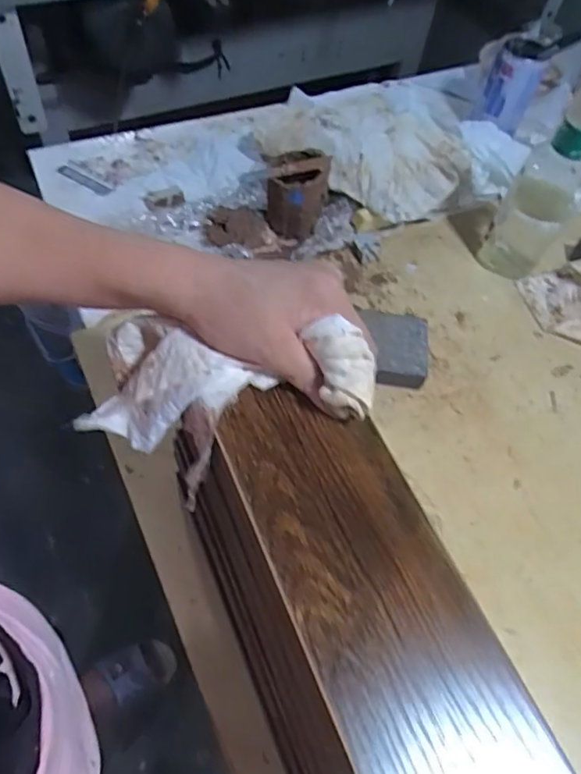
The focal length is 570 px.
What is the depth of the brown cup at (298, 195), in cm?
63.7
